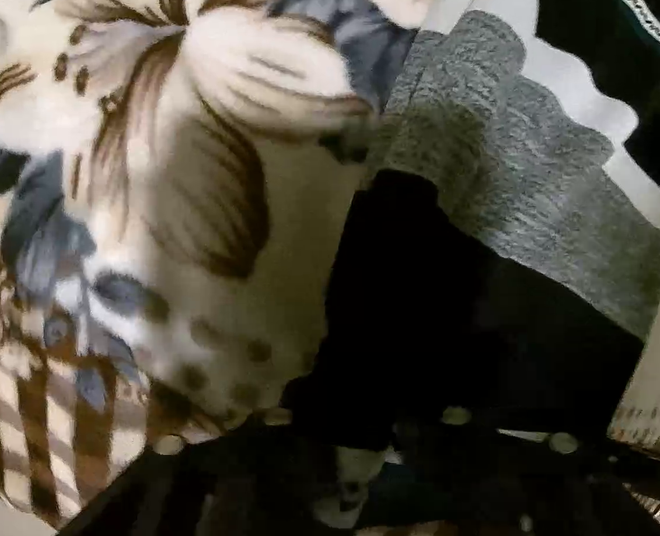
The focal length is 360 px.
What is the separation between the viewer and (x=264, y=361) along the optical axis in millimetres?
118

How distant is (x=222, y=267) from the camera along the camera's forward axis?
0.366 ft

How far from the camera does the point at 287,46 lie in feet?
0.356

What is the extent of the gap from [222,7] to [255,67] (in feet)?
0.098

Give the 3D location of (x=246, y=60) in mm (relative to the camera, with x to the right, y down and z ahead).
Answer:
(-30, -70, 106)

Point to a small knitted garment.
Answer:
(523,185)

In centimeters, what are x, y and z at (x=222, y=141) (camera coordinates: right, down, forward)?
(-3.5, -4.0, 10.7)

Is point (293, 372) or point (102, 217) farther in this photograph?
point (293, 372)

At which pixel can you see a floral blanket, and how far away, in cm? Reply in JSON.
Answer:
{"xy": [173, 103], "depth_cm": 10.2}

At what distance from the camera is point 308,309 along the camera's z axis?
120 millimetres

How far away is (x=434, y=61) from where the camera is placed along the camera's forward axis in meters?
0.116

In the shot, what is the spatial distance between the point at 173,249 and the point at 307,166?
5.2 centimetres

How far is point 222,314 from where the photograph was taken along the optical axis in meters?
0.113

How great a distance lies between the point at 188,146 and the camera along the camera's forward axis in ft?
0.344

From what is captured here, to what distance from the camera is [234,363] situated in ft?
0.378

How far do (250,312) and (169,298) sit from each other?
2.7cm

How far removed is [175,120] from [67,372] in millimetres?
95
